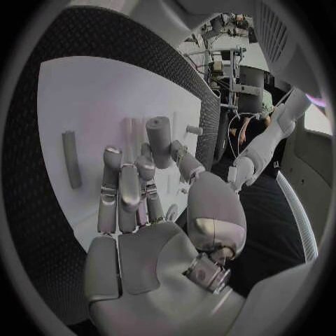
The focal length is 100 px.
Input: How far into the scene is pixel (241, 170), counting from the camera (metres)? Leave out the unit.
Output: 0.292
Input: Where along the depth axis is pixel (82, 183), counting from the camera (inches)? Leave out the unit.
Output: 3.6
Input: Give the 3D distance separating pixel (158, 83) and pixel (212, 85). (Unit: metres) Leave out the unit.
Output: 1.446
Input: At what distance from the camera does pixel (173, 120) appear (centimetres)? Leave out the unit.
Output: 19.5
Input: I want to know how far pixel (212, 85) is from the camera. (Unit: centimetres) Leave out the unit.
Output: 108.5
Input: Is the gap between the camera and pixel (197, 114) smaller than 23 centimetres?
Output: no
